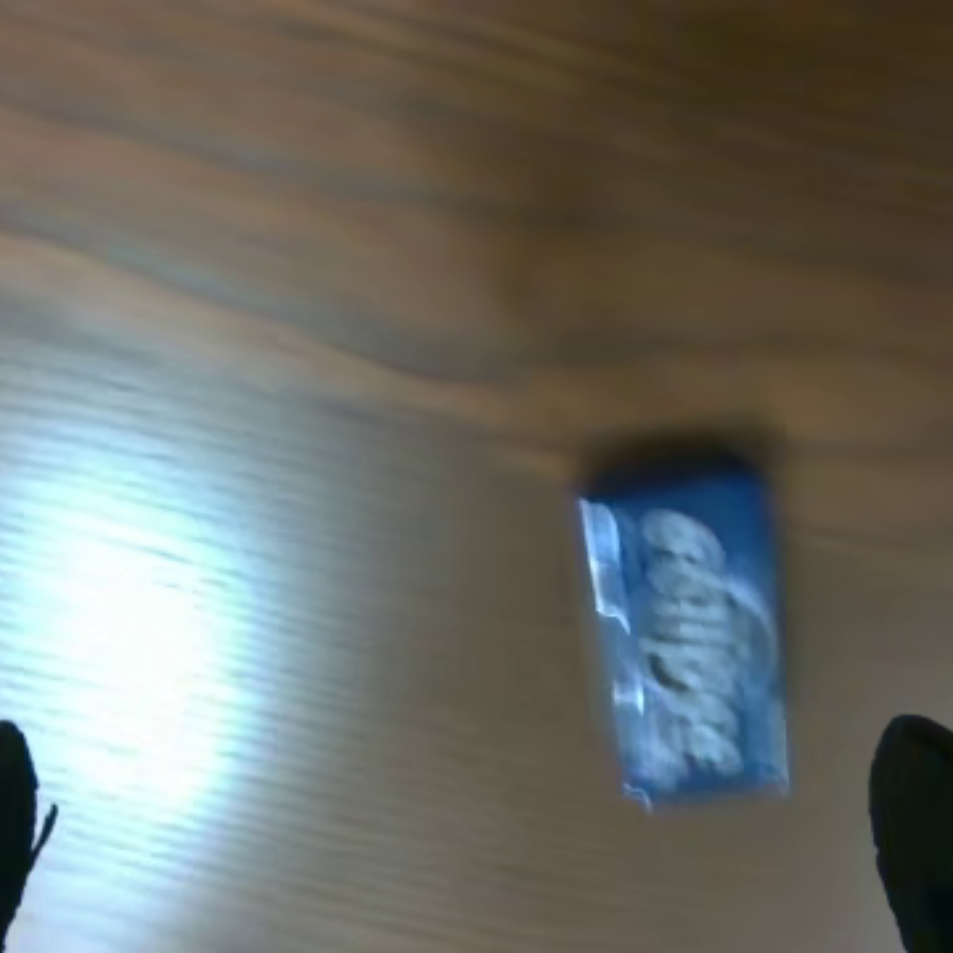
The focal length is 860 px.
- How far the fingers are from the blue Eclipse gum pack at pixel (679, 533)? Roughly is fine. Reply in plain English.
- The blue Eclipse gum pack is 11 centimeters away.
